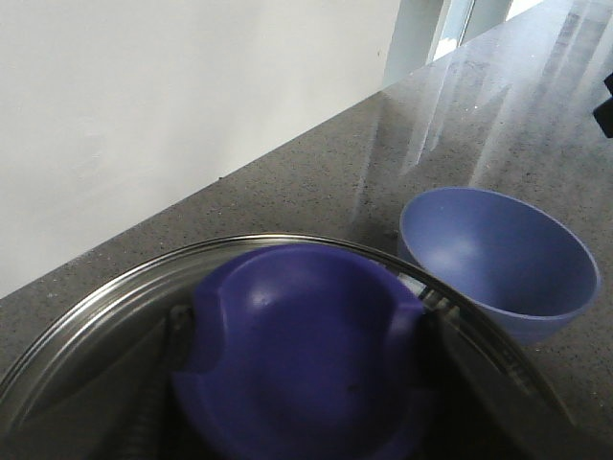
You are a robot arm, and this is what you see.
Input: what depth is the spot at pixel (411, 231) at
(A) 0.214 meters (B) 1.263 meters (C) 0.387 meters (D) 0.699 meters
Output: (C)
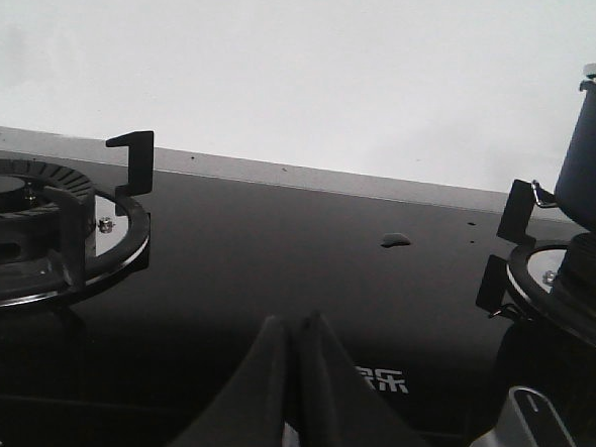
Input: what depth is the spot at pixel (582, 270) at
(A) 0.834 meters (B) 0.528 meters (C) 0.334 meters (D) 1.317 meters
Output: (C)
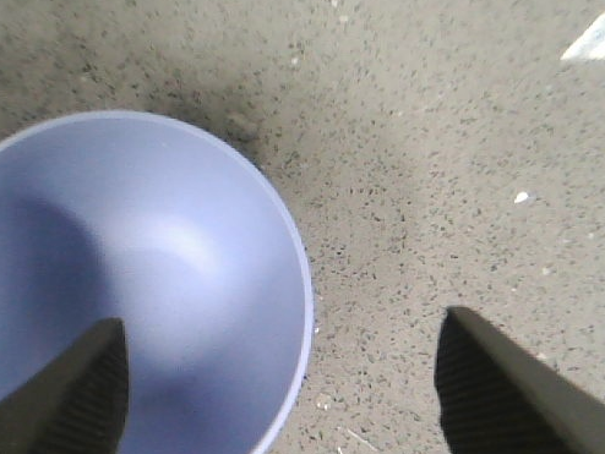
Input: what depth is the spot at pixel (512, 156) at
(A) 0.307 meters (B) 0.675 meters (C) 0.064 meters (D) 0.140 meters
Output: (A)
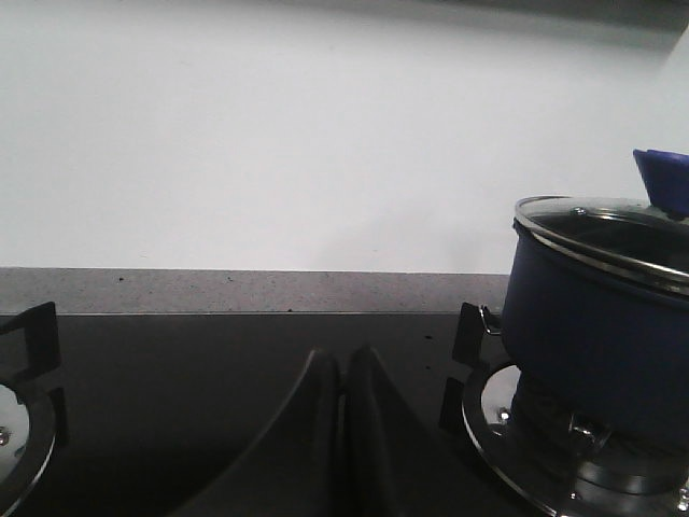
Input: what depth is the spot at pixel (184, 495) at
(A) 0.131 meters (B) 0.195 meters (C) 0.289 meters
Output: (C)
